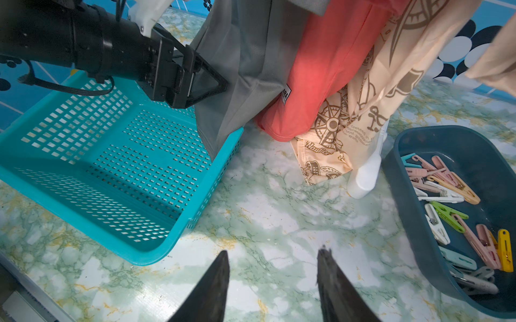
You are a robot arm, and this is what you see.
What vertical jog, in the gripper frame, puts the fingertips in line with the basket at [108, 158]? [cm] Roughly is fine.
Down by 8 cm

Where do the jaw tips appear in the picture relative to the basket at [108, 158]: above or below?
Below

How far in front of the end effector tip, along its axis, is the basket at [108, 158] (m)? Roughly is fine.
0.27 m

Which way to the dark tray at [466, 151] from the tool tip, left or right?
Right

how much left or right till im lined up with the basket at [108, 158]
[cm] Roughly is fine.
Left by 33 cm

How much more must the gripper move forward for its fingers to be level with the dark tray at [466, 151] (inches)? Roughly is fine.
9 in

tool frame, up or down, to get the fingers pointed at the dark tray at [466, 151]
Down

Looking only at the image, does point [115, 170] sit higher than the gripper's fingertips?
Yes

